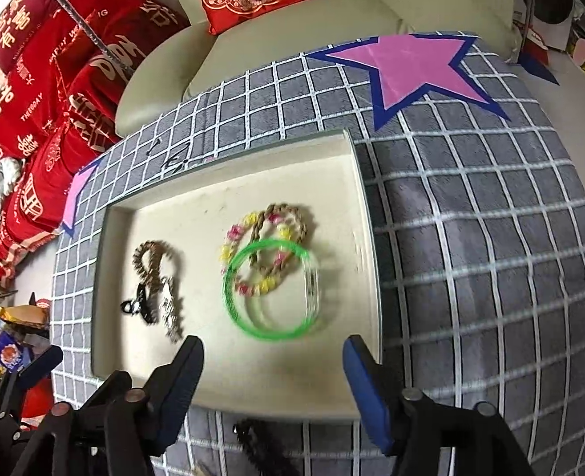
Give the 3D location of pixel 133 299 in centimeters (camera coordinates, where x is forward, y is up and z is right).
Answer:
(24.3, -6.0, -16.4)

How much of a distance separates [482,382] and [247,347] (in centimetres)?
18.9

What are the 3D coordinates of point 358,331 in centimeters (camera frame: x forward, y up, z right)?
(18.5, -6.6, 4.9)

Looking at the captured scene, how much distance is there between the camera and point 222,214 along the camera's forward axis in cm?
25.5

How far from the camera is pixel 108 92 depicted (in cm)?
61.3

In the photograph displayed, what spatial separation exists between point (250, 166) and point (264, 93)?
0.121 m

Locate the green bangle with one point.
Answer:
[275,336]

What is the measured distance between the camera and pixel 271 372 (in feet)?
0.636

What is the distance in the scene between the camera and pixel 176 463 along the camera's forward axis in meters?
0.187

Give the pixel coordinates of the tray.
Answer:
(369,235)

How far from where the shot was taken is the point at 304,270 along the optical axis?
0.212 meters

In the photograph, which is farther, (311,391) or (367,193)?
(367,193)

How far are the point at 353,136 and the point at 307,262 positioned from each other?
12.7cm

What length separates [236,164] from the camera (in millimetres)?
245

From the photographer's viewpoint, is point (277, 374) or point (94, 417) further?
point (277, 374)

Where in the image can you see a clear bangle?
(313, 289)

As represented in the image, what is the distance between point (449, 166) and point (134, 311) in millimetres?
331

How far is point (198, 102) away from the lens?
0.341 m

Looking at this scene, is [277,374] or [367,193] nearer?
[277,374]

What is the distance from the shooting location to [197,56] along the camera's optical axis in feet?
1.986
